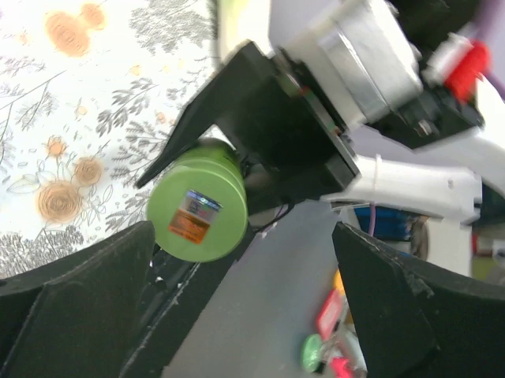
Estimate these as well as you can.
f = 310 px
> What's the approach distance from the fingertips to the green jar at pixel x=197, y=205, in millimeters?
8 mm
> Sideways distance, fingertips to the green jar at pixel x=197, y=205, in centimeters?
2 cm to the left
